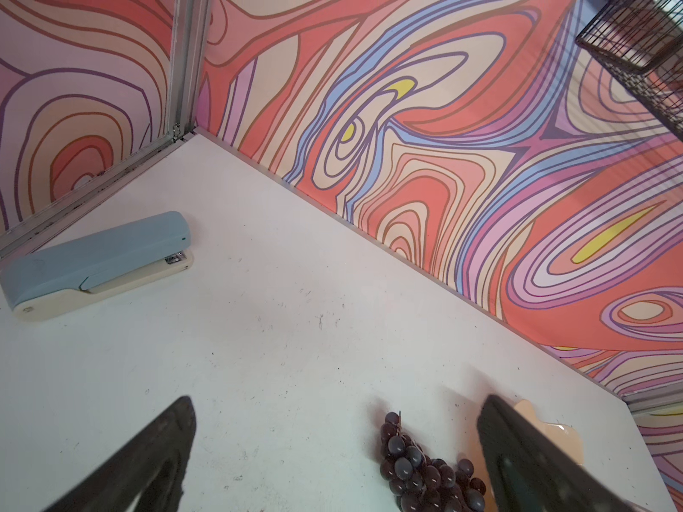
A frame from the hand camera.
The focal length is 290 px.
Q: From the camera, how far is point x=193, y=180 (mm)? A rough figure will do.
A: 430
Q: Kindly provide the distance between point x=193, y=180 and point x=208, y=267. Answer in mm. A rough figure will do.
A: 149
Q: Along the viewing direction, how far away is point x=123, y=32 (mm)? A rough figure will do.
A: 325
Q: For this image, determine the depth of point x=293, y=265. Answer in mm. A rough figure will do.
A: 436
